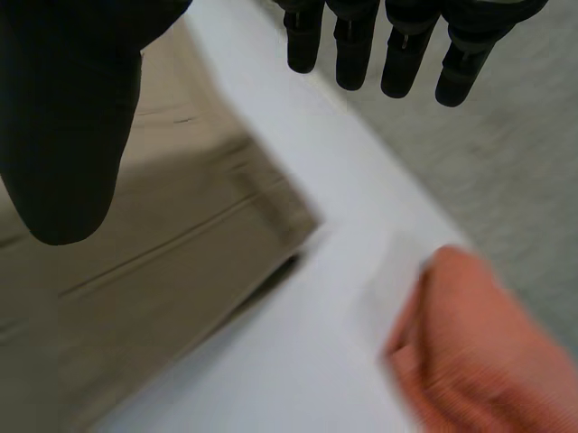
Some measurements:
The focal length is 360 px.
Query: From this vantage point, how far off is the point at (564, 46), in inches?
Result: around 18.9 inches
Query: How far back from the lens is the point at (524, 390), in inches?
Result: around 8.6 inches
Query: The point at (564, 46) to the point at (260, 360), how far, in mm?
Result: around 578 millimeters
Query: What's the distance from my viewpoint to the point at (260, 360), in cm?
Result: around 18.5 centimeters
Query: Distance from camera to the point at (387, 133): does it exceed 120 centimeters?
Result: no
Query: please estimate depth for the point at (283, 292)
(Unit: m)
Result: around 0.226 meters
